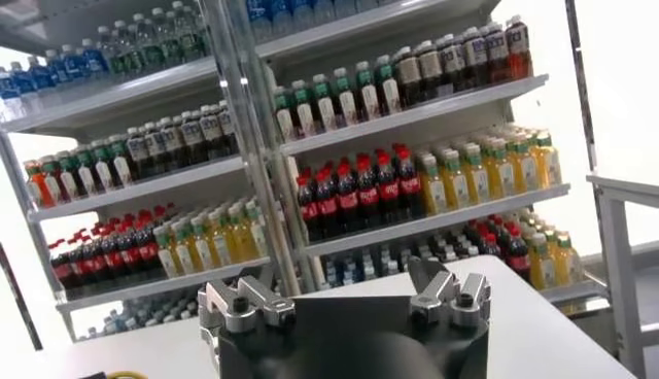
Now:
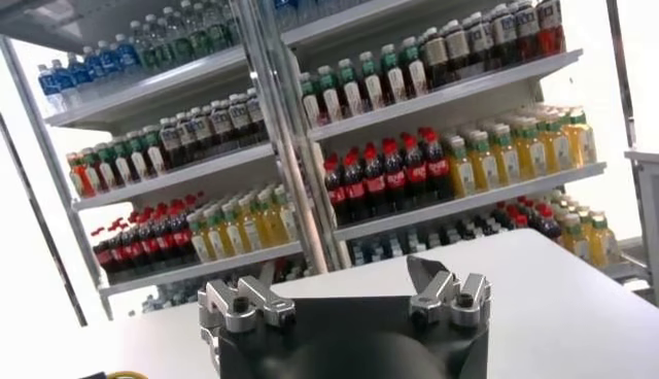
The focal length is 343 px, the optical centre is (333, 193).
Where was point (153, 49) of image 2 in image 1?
[122, 56]
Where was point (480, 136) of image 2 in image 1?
[451, 155]
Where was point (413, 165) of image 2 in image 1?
[386, 182]
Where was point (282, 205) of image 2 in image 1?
[253, 219]
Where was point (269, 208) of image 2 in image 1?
[239, 222]
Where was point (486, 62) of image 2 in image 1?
[457, 83]
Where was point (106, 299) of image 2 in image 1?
[68, 314]
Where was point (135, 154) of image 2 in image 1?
[100, 164]
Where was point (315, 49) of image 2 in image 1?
[290, 63]
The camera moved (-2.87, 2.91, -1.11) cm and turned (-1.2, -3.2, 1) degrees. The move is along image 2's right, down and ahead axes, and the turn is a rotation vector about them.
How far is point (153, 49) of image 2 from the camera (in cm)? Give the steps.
In image 1: (122, 56)
Lens distortion: small
Without the rotation = (122, 56) rotated by (1.2, 3.2, -1) degrees = (144, 56)
Parallax in x = 144 - 153 = -9 px, too small to triangulate
Depth by eye ≈ 124.4 cm
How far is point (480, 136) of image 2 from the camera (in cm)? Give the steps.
In image 1: (451, 155)
Lens distortion: small
Without the rotation = (451, 155) rotated by (1.2, 3.2, -1) degrees = (472, 145)
Parallax in y = 145 - 136 = 9 px, too small to triangulate
Depth by eye ≈ 108.8 cm
